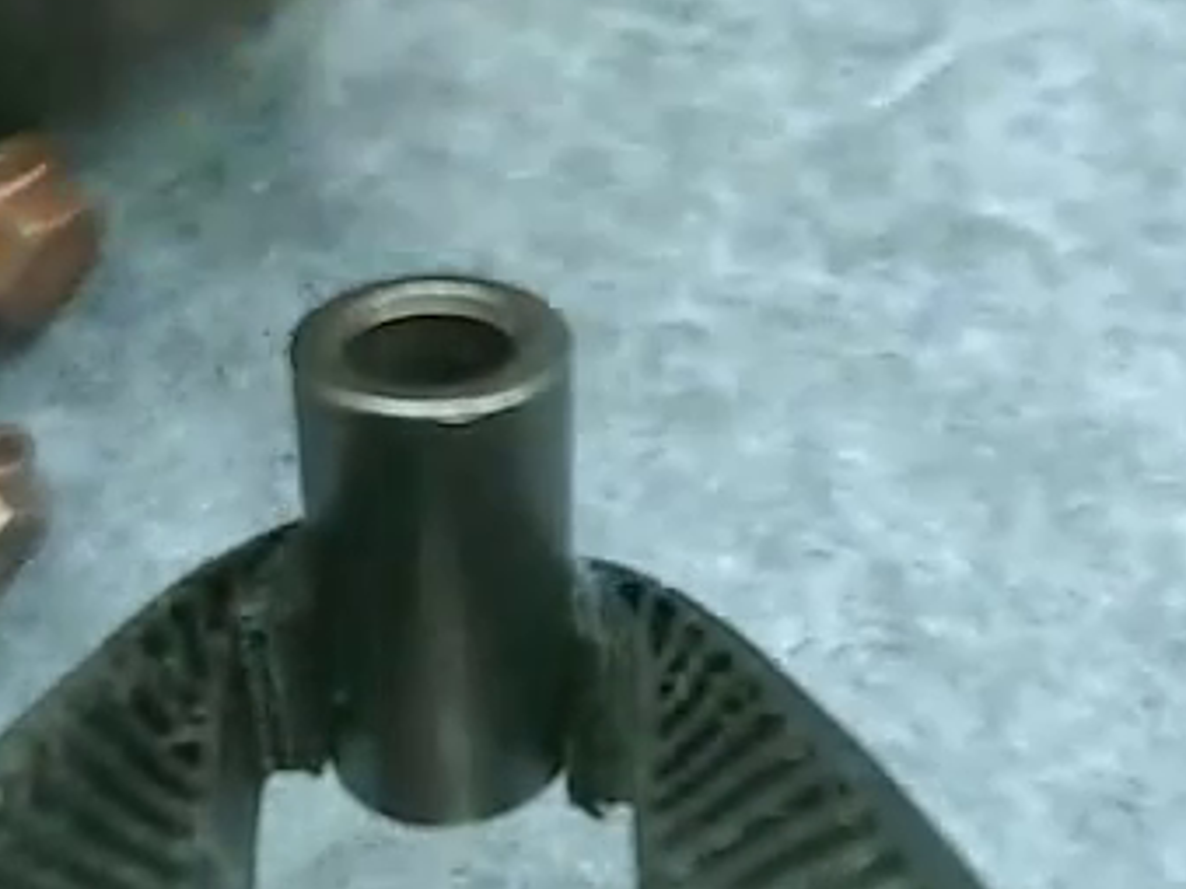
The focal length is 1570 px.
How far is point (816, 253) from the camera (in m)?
0.16
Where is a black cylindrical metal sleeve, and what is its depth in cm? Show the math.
Location: (460, 719)
Opposite edges: (427, 278), (451, 820)
Size in pixels = sqrt((451 - 427)**2 + (820 - 278)**2) = 543 px
True size ~ 3.9 cm
Depth = focal length * true size / size in pixels = 1570 * 3.9 / 543 = 11.3 cm
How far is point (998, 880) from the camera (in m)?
0.15
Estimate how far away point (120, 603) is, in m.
0.16
